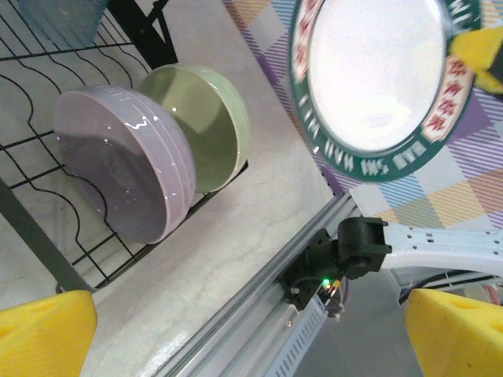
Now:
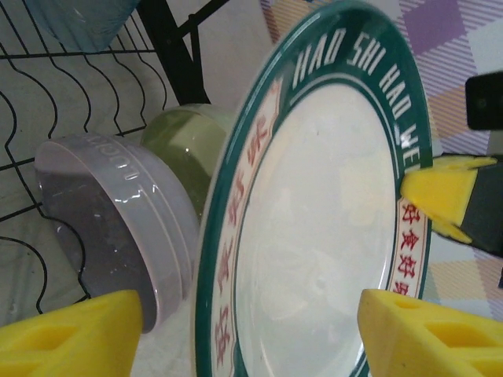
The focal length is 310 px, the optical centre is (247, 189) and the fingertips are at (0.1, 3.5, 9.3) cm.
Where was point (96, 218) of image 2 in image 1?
[108, 168]
